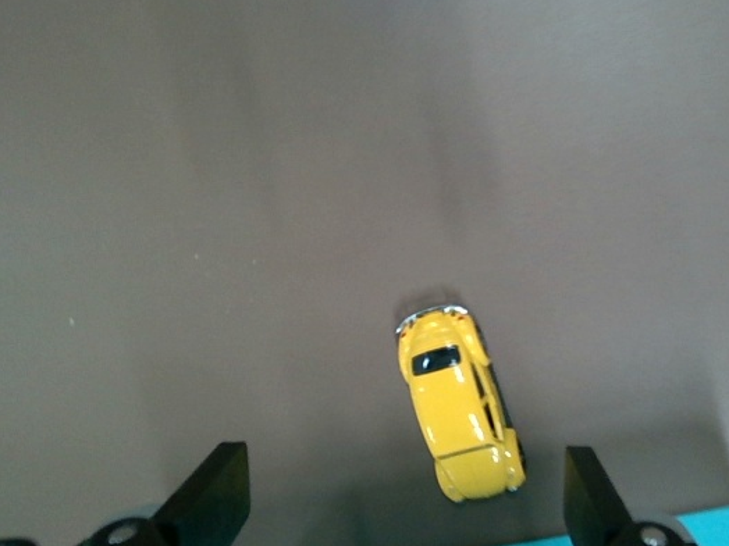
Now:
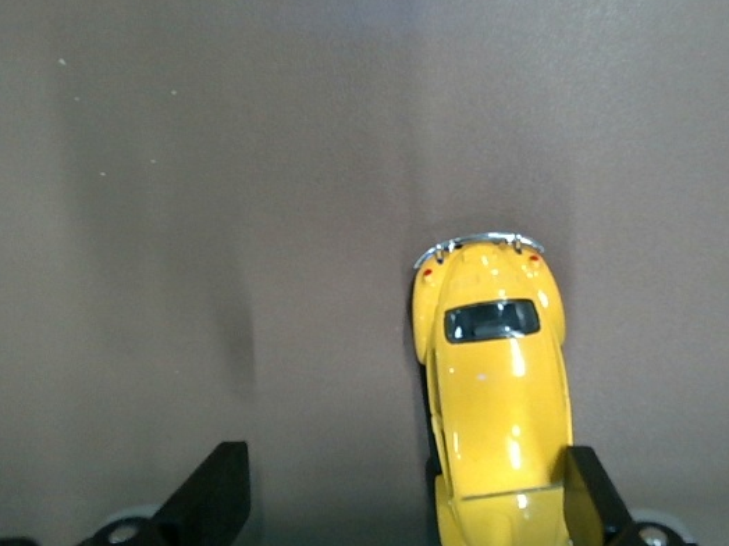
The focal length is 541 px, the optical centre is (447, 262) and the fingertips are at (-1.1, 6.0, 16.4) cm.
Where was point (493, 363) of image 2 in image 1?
[441, 382]
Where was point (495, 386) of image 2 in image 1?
[445, 395]
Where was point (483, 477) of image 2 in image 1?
[447, 445]
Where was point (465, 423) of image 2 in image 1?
[430, 416]
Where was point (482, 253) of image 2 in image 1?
[432, 320]
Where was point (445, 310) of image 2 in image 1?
[412, 357]
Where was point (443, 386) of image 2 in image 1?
[416, 400]
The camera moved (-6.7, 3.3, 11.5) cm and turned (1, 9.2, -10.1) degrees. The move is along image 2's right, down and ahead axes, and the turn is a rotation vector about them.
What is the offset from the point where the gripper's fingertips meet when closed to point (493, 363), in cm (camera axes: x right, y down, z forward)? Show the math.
In image 1: (441, 382)
Lens distortion: small
Without the rotation = (441, 382) rotated by (-1, -9.2, 10.1) degrees = (331, 383)
Parallax in x = 331 - 493 = -162 px
Pixels from centre = 331 - 447 = -116 px
Depth = (focal length · move right - pixels from centre · move ahead) / parallax = (541 · (-6.7) - (-116) · 11.5) / (-162) = (-3624.7 - (-1334)) / (-162) = -2290.7 / (-162) = 14.1 cm
Right of the camera = (x - centre x) · depth / focal length = (493 - 447) · 14.1 / 541 = 1.2 cm
Down from the camera = (y - centre y) · depth / focal length = (363 - 262) · 14.1 / 541 = 2.6 cm
From the fingertips = (right, down, depth) - fingertips = (1.2, 2.6, 14.1) - (-1.1, 6.0, 16.4) = (2.3, -3.4, -2.3) cm
Between the fingers? no
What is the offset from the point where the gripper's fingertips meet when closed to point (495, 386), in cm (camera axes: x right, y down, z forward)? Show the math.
In image 1: (445, 395)
Lens distortion: small
Without the rotation = (445, 395) rotated by (-1, -9.2, 10.1) degrees = (333, 397)
Parallax in x = 333 - 495 = -162 px
Pixels from centre = 333 - 447 = -114 px
Depth = (focal length · move right - pixels from centre · move ahead) / parallax = (541 · (-6.7) - (-114) · 11.5) / (-162) = (-3624.7 - (-1311)) / (-162) = -2313.7 / (-162) = 14.3 cm
Right of the camera = (x - centre x) · depth / focal length = (495 - 447) · 14.3 / 541 = 1.3 cm
Down from the camera = (y - centre y) · depth / focal length = (386 - 262) · 14.3 / 541 = 3.3 cm
From the fingertips = (right, down, depth) - fingertips = (1.3, 3.3, 14.3) - (-1.1, 6.0, 16.4) = (2.4, -2.7, -2.1) cm
Between the fingers? no
